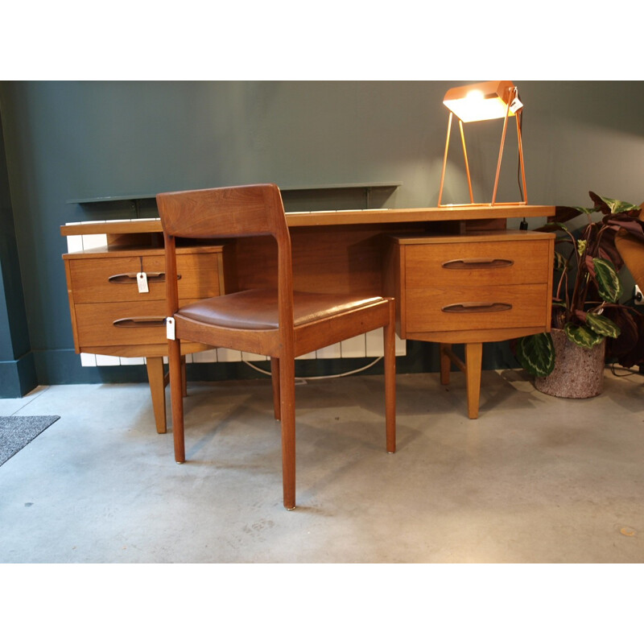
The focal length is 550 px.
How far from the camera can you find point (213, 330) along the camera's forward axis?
1.39 metres

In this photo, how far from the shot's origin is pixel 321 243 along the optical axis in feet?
6.77

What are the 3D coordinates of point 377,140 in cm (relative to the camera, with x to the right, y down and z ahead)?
(22, -72, 220)

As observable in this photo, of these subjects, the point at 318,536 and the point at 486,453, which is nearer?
the point at 318,536

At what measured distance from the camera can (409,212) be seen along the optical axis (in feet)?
5.31

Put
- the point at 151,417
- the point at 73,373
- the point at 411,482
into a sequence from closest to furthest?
the point at 411,482 → the point at 151,417 → the point at 73,373

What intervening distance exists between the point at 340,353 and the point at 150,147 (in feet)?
3.65

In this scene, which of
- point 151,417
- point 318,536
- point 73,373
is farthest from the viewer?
point 73,373

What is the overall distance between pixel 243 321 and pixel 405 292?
1.87 feet

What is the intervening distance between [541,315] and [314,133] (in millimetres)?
1118

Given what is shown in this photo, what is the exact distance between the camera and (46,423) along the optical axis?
6.29 ft

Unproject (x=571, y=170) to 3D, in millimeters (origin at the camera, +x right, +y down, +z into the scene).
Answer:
(1017, -617, 2252)

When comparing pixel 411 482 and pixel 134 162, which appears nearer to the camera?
pixel 411 482

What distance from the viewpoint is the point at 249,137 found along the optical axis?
86.0 inches

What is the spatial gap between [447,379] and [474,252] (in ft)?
2.30

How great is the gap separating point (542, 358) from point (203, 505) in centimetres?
124

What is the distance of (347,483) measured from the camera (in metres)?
1.45

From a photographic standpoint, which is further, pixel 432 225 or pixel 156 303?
pixel 432 225

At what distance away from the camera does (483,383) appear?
2.21m

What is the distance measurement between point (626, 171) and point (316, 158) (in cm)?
127

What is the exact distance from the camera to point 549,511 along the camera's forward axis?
129 cm

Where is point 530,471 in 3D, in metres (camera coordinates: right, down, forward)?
(0.56, 0.40, 1.48)

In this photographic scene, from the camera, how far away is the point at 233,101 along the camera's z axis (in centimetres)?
216
